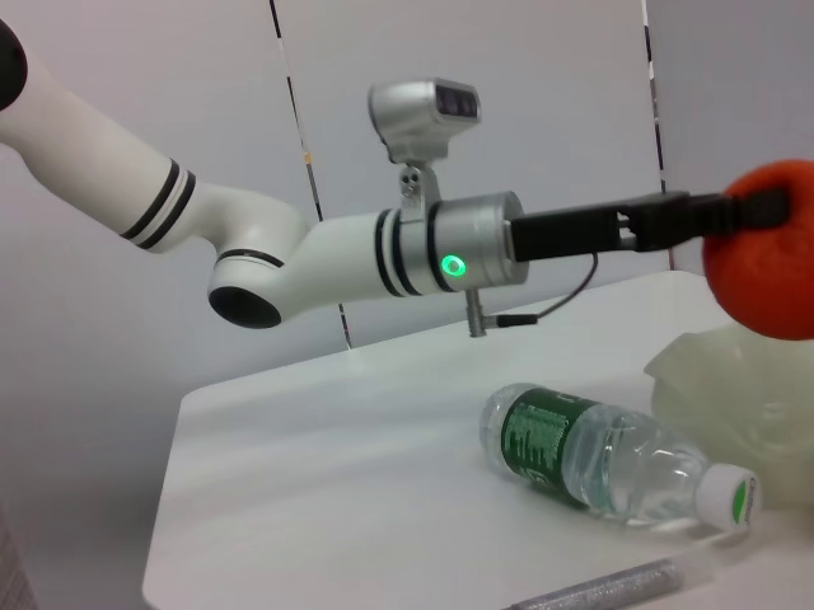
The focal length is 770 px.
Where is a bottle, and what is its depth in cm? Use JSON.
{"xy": [608, 456], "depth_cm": 42.5}
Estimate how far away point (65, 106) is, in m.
0.48
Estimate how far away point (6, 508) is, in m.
0.85
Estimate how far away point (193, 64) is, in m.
0.81
